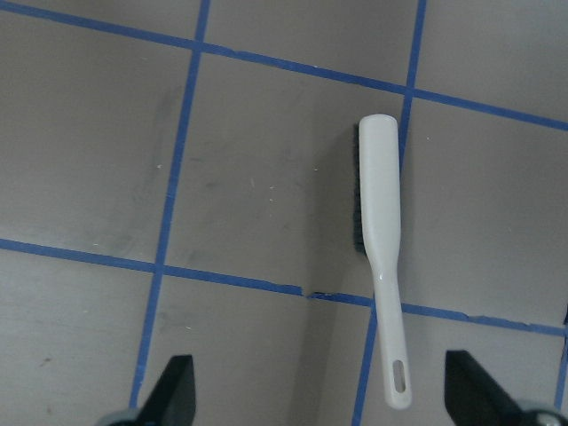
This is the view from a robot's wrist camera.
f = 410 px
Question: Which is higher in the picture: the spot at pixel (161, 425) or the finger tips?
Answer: the finger tips

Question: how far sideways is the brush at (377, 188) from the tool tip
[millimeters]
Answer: right 77

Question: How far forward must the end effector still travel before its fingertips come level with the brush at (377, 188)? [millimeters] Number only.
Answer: 258

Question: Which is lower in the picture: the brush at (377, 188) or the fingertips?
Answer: the fingertips

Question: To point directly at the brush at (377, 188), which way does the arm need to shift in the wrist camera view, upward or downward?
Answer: up

